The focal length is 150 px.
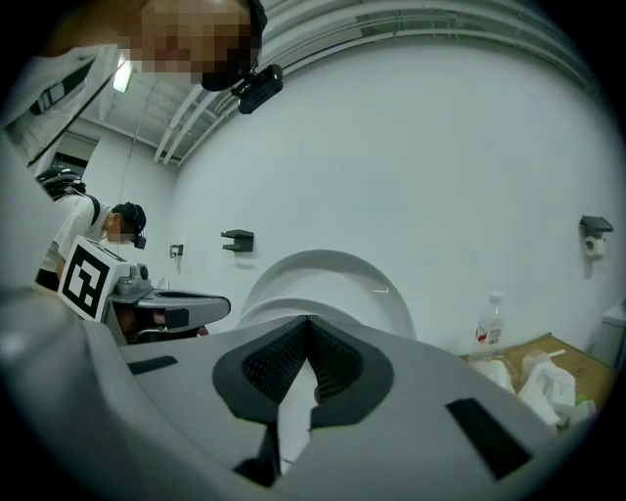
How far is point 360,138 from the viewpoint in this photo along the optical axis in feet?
1.71

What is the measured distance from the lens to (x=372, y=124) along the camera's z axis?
50.2 cm

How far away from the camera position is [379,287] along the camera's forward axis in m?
0.24

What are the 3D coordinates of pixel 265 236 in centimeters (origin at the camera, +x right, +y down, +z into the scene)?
(-21.6, -4.8, 68.3)

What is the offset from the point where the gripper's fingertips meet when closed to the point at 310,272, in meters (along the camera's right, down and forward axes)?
(0.006, 0.000, 0.192)

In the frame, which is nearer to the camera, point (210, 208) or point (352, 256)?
point (352, 256)

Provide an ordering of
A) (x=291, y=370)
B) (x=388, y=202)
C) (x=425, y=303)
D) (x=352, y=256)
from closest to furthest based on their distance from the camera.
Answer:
(x=291, y=370)
(x=352, y=256)
(x=425, y=303)
(x=388, y=202)

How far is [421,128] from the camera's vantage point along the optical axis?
0.40 metres

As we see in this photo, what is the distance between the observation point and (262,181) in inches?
29.60

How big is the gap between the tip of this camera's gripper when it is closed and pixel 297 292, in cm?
19.7

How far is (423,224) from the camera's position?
0.39 m

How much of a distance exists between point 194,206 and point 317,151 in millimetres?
1322

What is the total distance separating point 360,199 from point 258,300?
1.485ft

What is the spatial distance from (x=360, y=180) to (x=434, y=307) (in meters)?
0.49

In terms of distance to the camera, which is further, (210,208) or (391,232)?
(210,208)

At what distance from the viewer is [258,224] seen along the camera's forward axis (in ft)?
2.35

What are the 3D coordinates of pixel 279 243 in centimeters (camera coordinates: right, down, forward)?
(-14.0, -1.5, 63.8)

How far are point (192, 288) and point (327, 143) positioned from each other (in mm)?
1424

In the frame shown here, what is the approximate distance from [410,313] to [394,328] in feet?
0.14

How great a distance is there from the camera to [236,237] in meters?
0.70

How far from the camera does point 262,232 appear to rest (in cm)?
69.6

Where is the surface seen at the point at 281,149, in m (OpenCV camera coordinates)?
(-0.166, -0.539, 0.725)

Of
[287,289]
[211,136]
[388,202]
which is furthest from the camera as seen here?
[211,136]

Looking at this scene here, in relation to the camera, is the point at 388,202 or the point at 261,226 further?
the point at 261,226

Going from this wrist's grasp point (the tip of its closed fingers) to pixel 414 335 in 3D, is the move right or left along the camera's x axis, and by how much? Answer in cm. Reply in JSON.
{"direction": "right", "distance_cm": 15.8}

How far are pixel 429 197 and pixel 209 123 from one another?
2.38 metres

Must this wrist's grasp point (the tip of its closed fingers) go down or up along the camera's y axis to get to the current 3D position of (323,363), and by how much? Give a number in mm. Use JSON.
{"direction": "down", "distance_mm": 27}
